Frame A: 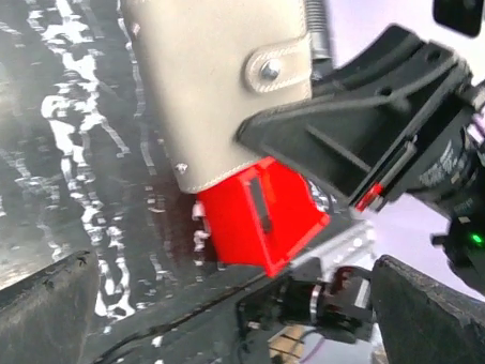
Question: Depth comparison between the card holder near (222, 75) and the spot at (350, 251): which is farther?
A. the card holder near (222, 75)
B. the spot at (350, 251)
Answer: B.

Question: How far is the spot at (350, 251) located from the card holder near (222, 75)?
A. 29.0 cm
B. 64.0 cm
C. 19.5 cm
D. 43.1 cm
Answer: B.

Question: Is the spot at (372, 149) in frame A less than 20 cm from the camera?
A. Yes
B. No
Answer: B.

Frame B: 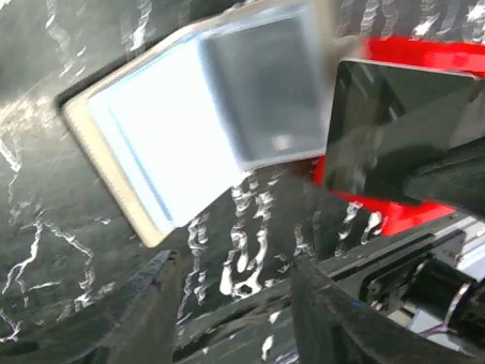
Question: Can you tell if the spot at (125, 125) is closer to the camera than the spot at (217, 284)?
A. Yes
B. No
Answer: A.

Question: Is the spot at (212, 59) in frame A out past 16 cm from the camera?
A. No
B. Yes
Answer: B.

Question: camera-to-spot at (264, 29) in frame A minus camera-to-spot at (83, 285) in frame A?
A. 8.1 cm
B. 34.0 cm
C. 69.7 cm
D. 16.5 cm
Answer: A.

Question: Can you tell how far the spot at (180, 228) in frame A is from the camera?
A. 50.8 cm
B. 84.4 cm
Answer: A.

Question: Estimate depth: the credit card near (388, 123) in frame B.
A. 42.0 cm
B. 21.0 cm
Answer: B.

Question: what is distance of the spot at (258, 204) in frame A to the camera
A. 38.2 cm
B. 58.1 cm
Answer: B.

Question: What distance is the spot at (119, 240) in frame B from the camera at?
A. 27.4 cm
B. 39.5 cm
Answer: A.

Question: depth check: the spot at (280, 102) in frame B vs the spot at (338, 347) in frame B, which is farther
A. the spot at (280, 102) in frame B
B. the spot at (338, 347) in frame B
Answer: A.

